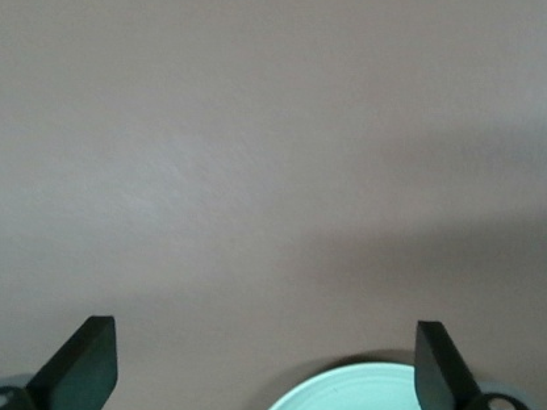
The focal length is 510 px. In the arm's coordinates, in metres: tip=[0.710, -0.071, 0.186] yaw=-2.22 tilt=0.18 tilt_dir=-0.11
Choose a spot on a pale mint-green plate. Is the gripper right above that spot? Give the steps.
Pale mint-green plate: at (360, 404)
Where the gripper would land: (310, 265)
Error right in the picture ≈ 0.032 m
Error up in the picture ≈ -0.093 m
Picture right, in the arm's axes = (cos(yaw), sin(yaw)) = (cos(-2.22), sin(-2.22)) = (-0.605, -0.797)
Picture up, in the arm's axes = (-sin(yaw), cos(yaw)) = (0.797, -0.605)
Move = error right * picture right + error up * picture up = 0.032 * (-0.605, -0.797) + (-0.093) * (0.797, -0.605) = (-0.093, 0.031) m
Target = tip + move = (0.710, -0.071) + (-0.093, 0.031) = (0.617, -0.040) m
Length of the move = sqrt((-0.093)^2 + 0.031^2) = 0.098 m
Lined up (within 0.02 m)? 0.098 >= 0.02, so no
